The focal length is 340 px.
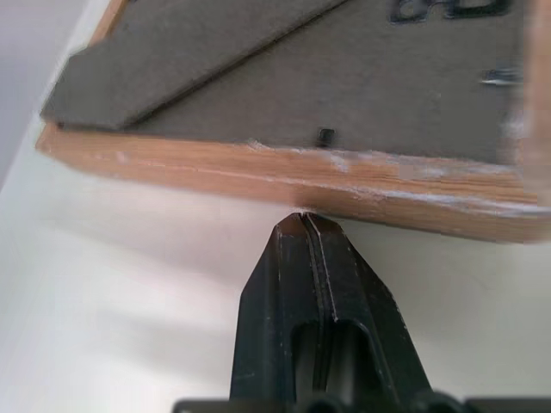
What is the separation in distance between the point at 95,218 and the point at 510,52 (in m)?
0.15

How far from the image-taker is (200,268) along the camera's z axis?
4.50 inches

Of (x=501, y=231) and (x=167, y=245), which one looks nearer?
(x=501, y=231)

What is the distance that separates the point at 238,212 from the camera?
11.6cm

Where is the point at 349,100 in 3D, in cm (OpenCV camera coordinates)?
(1.8, -2.6, 8.3)

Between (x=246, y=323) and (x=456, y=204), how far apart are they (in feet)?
0.15

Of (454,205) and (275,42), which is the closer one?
(454,205)

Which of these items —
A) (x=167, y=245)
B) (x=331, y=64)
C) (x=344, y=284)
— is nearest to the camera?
(x=344, y=284)

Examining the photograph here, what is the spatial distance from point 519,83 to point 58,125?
15.9 centimetres

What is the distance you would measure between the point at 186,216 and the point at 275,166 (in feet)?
0.17

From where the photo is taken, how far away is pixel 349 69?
86mm

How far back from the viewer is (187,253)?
4.67 inches

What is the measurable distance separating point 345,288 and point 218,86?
0.07 metres

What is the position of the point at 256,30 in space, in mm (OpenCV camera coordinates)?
(-6, -55, 105)

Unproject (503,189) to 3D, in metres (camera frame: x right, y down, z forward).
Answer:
(0.041, -0.003, 0.061)

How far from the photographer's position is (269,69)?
9.8cm

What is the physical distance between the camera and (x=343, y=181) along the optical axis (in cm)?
7.6

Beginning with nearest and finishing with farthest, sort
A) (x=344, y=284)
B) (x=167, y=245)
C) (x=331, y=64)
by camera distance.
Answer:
(x=344, y=284) < (x=331, y=64) < (x=167, y=245)

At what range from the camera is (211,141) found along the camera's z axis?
9.9cm

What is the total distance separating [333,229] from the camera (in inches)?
3.11

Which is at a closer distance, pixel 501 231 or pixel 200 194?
pixel 501 231

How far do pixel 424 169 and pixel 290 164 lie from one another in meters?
0.03

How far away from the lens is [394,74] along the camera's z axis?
80mm
